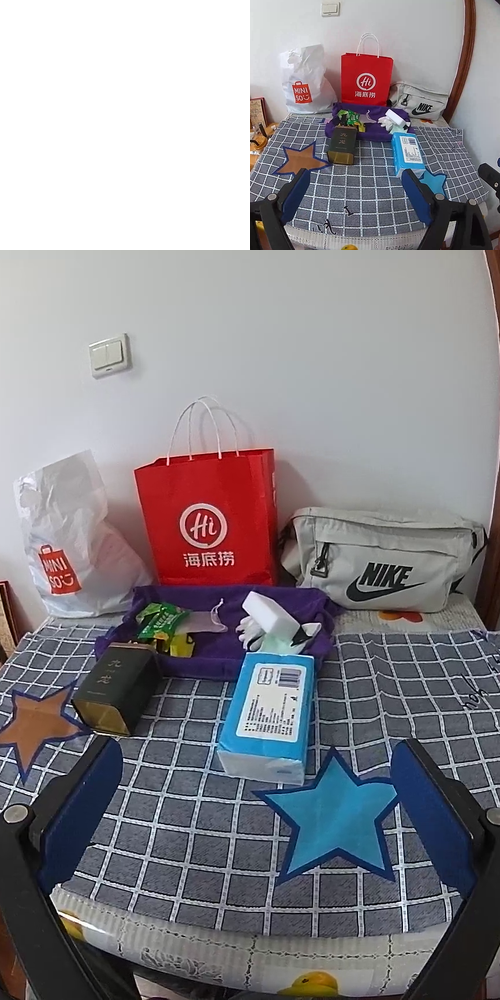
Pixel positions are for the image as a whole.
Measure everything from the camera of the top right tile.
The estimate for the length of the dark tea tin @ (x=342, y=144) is 132mm.
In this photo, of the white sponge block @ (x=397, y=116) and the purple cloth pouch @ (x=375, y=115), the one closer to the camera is the white sponge block.
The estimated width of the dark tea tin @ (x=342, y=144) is 76mm.
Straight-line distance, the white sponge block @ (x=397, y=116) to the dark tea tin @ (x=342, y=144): 249mm.
